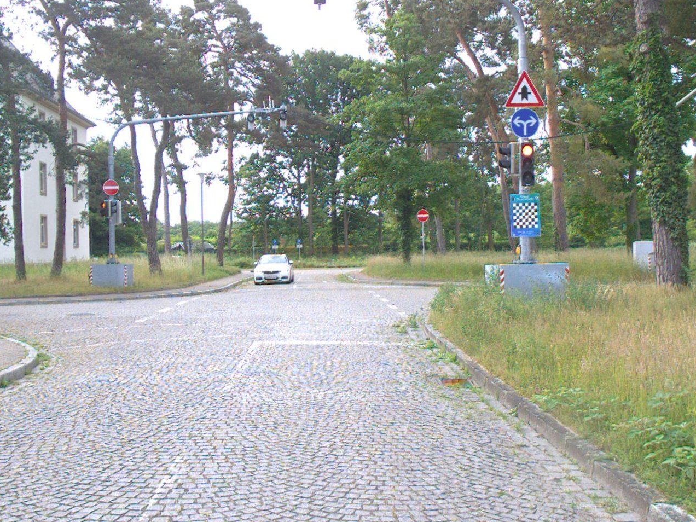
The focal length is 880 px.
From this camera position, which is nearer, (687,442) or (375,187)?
(687,442)

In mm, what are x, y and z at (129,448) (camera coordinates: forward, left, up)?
(6898, 1708, -1402)

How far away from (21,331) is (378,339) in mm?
8971

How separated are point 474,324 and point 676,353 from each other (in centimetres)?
704

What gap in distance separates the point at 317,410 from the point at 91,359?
20.7 ft

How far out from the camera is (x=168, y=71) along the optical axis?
38118 millimetres

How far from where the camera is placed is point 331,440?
23.6 ft

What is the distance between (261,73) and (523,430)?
57.5 m

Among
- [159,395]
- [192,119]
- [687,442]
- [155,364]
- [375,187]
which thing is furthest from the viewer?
[375,187]

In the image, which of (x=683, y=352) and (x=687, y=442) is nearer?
(x=687, y=442)

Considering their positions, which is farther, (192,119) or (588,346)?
(192,119)

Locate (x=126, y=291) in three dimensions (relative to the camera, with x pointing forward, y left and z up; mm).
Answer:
(34389, 8634, -1130)

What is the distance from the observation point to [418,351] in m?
14.1

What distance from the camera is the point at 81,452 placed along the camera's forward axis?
6907 millimetres

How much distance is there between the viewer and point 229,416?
813cm

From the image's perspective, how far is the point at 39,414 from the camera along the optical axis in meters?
8.84

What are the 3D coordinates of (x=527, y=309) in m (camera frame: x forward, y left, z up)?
(14.56, -2.94, -0.75)

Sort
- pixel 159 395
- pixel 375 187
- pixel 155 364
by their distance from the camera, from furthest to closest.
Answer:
pixel 375 187, pixel 155 364, pixel 159 395

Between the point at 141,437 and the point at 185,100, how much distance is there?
117ft

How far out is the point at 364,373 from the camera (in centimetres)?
1113

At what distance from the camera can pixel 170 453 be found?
679cm

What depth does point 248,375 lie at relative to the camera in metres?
10.8

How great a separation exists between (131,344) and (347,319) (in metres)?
5.34
